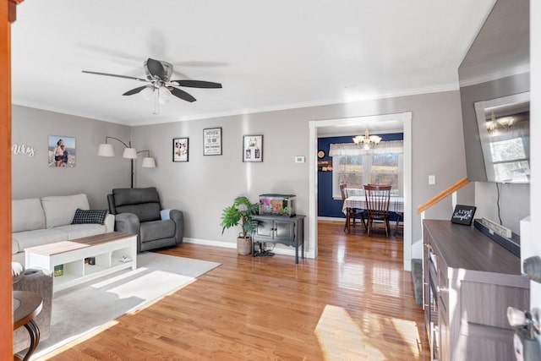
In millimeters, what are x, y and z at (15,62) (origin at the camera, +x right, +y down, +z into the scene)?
(-2574, -1187, 2732)

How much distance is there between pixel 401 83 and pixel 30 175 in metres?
5.59

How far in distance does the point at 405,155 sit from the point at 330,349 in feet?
8.76

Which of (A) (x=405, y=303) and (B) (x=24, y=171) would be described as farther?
(B) (x=24, y=171)

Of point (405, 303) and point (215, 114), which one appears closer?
point (405, 303)

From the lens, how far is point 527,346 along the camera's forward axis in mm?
687

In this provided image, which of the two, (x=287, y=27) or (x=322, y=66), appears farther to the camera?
(x=322, y=66)

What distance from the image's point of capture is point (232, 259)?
4.12 m

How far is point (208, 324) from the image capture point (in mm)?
2299

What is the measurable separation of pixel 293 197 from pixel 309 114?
132cm

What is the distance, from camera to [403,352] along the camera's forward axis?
193 cm

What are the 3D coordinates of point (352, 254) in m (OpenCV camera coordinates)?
(1.34, 1.19, 4.39)

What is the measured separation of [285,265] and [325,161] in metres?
4.45

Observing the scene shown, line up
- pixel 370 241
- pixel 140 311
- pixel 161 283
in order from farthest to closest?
pixel 370 241 > pixel 161 283 > pixel 140 311

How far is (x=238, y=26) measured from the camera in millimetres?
2070

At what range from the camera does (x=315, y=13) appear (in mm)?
1913

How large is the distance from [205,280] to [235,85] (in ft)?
7.98

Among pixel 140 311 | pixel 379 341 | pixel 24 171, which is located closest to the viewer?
pixel 379 341

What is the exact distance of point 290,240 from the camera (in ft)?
13.0

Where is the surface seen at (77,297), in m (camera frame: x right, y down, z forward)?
(-1.99, 1.20, 2.79)

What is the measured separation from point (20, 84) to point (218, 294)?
360 cm

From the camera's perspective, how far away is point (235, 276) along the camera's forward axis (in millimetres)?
3414

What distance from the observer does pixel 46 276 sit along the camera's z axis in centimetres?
204
